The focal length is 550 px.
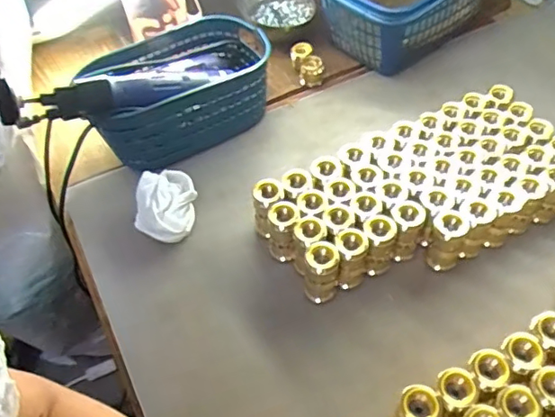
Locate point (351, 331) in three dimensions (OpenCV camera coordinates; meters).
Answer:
(0.069, 0.115, 0.508)

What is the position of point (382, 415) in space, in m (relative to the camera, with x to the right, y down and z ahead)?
(0.090, 0.177, 0.462)

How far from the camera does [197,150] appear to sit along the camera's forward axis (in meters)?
0.670

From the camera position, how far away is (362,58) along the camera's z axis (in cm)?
73.6

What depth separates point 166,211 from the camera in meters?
0.571

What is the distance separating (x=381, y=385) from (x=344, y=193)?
0.617 feet

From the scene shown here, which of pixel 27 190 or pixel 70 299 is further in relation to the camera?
pixel 70 299

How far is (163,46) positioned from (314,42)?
0.231m

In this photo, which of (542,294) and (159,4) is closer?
(542,294)

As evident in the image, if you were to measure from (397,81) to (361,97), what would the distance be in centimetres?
5.4

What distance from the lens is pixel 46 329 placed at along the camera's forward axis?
0.822 m

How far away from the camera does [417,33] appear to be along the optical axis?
69.2cm

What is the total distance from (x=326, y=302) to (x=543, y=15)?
0.609 m

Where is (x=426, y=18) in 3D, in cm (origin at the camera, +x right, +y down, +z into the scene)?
(18.5, -23.6, 67.8)

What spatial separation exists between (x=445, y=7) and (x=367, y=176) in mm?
274

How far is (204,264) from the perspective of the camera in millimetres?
574

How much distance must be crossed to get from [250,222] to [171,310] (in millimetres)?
128

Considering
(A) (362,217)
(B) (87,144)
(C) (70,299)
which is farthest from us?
(C) (70,299)

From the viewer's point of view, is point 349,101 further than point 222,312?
Yes

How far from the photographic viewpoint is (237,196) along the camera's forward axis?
643 millimetres

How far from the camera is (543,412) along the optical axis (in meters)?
0.393

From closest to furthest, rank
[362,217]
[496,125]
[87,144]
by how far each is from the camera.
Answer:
[362,217]
[496,125]
[87,144]

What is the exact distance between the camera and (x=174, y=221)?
570mm
